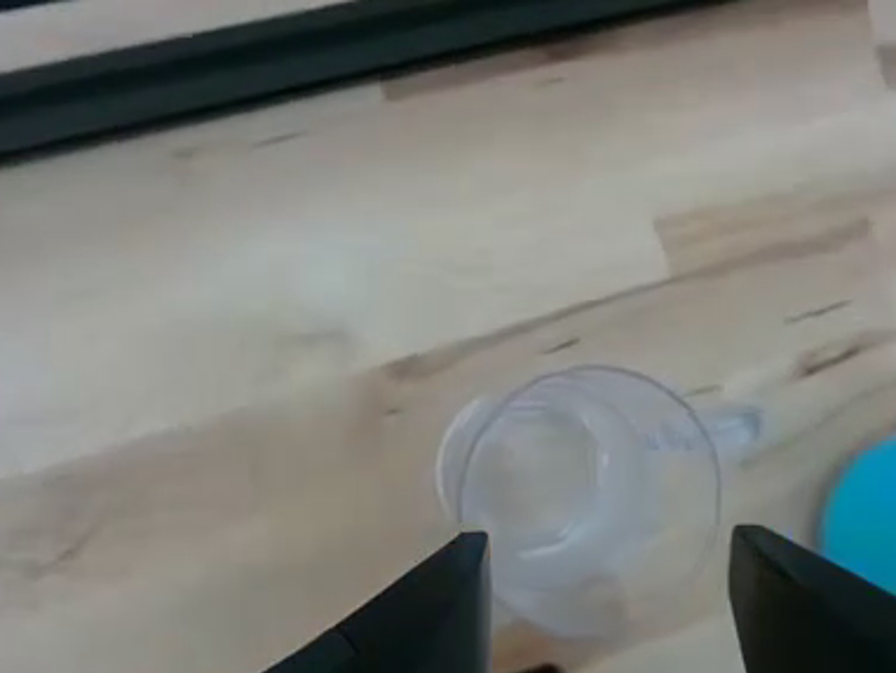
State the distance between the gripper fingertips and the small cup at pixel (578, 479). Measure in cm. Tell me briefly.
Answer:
approx 17.7 centimetres
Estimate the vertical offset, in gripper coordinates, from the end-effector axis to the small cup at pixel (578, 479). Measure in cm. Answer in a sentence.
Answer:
Move 6.0 centimetres down.
